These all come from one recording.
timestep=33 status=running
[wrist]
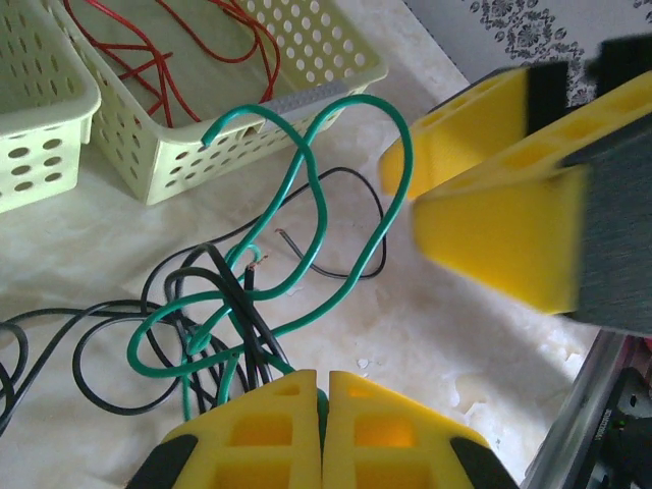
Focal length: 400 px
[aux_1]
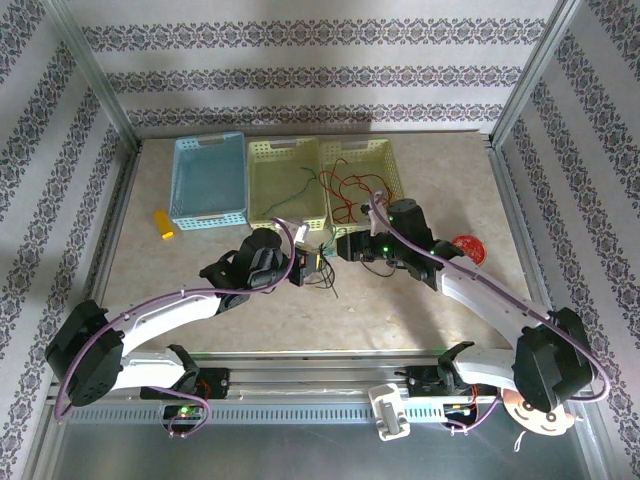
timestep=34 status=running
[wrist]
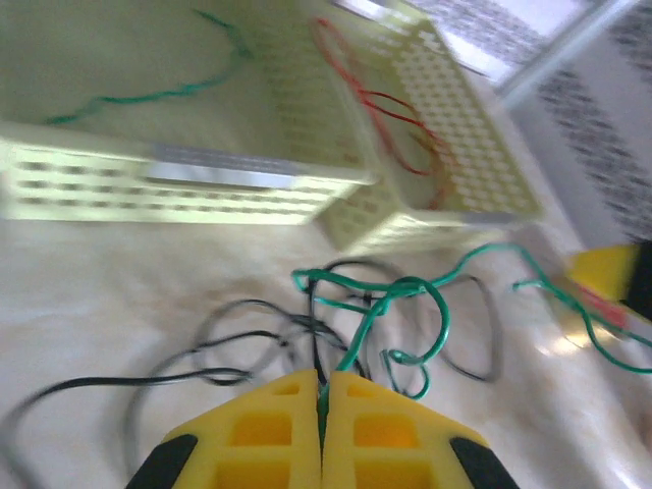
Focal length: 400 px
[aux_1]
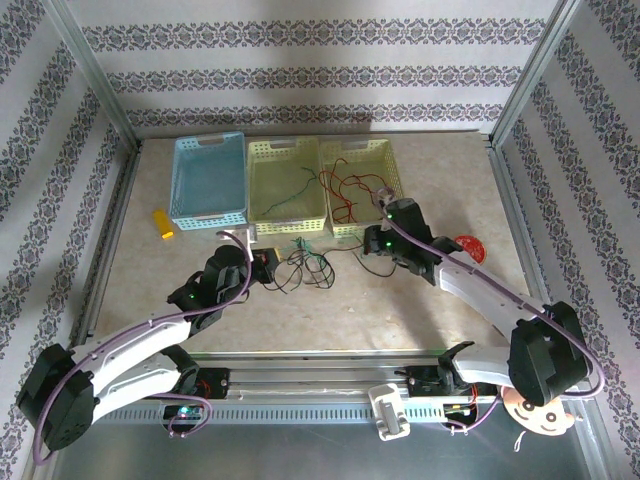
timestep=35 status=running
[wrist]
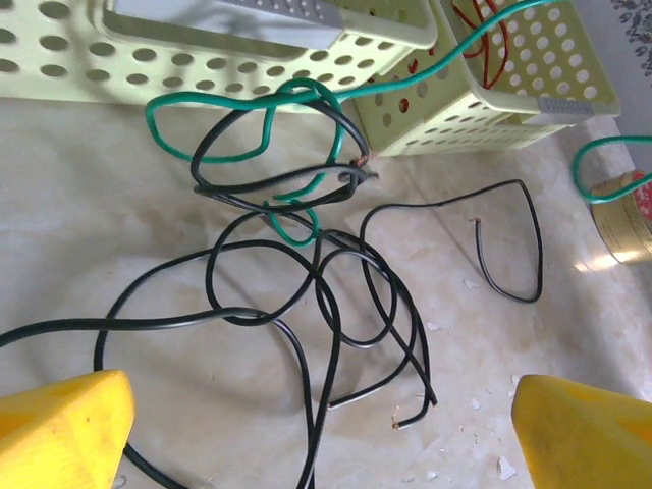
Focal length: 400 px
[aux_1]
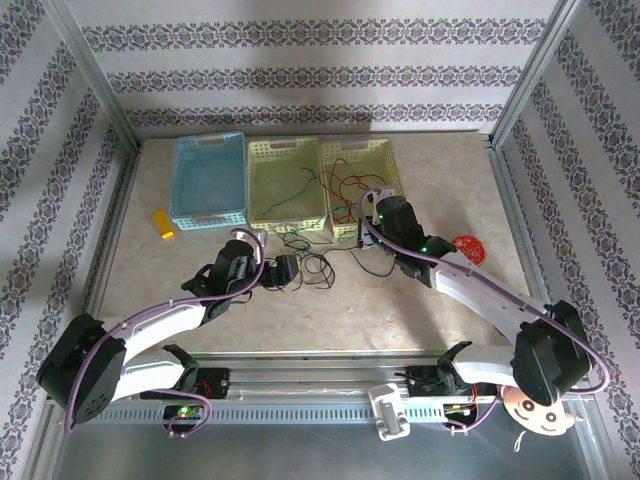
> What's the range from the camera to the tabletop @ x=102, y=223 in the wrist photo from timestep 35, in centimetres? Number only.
16.3
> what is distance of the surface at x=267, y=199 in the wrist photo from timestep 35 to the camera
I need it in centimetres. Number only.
20.8
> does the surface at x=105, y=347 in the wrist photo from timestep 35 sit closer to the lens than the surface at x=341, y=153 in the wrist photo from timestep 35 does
Yes.
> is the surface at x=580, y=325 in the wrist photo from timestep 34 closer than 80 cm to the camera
Yes.
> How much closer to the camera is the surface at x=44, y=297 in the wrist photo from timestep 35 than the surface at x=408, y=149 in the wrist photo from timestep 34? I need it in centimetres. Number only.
31.7
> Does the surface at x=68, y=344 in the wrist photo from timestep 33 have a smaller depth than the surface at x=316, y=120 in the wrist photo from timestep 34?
Yes.
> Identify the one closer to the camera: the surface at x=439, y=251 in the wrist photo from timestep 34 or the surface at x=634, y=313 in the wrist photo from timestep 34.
surface at x=634, y=313 in the wrist photo from timestep 34
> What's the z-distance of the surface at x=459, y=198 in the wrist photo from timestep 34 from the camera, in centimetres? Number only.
44.7
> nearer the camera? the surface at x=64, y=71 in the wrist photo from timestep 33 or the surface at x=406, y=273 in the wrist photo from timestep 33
surface at x=64, y=71 in the wrist photo from timestep 33
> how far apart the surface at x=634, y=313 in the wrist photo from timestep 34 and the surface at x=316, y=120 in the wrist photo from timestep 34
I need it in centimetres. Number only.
23.7
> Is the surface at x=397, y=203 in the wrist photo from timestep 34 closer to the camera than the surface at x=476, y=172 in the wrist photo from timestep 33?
No.
